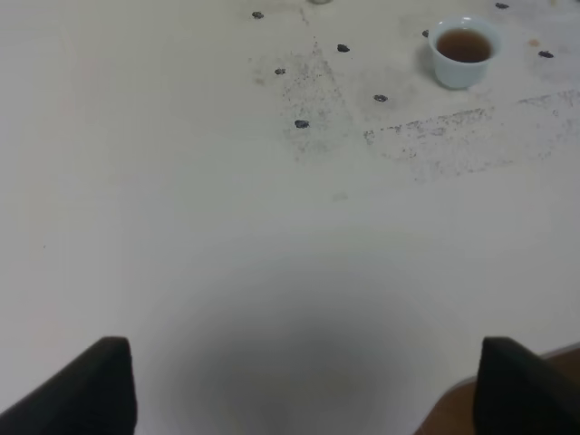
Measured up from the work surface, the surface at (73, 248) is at 0.000 m.
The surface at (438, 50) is 0.025 m above the work surface.
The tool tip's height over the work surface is 0.201 m.
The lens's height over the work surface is 0.322 m.
